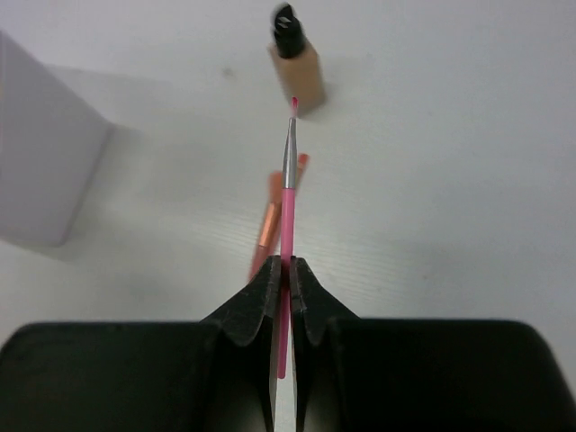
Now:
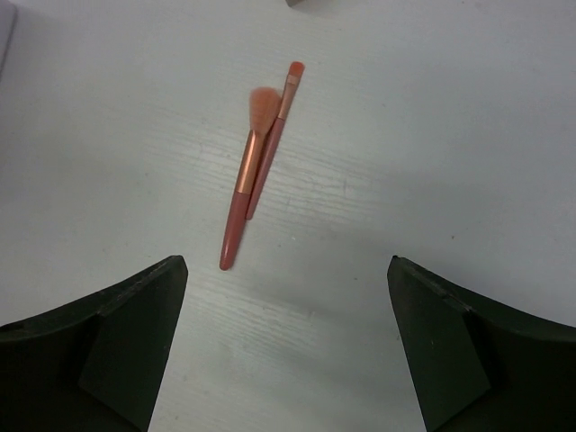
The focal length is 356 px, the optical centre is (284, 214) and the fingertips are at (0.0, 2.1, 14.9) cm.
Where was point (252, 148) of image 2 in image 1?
[270, 214]
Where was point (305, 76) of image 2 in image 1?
[310, 164]
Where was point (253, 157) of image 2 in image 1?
[271, 220]
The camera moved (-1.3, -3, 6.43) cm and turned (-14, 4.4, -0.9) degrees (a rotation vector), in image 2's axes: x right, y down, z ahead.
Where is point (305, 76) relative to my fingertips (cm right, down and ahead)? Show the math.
Same point in image 1: (310, 164)
Lens distortion: small
Corrected for the turn = (310, 164) rotated by (14, -4.4, 0.9) degrees = (285, 71)
Shift in x = 285 − 305 = -20 px
Pixels from centre = 285 − 284 = 1 px
Depth = (focal length × move right − pixels from centre × move ahead) / shift = (356 × (-1.3) − 1 × 6.43) / (-20) = (-462.8 − 6.43) / (-20) = -469.23 / (-20) = 23.5 cm
Right of the camera = (x − centre x) × depth / focal length = (305 − 284) × 23.5 / 356 = 1.4 cm
Down from the camera = (y − centre y) × depth / focal length = (76 − 214) × 23.5 / 356 = -9.1 cm
From the fingertips = (right, down, depth) − fingertips = (1.4, -9.1, 23.5) − (0.0, 2.1, 14.9) = (1.4, -11.2, 8.6) cm
Would closing now pinch that exact spot? no
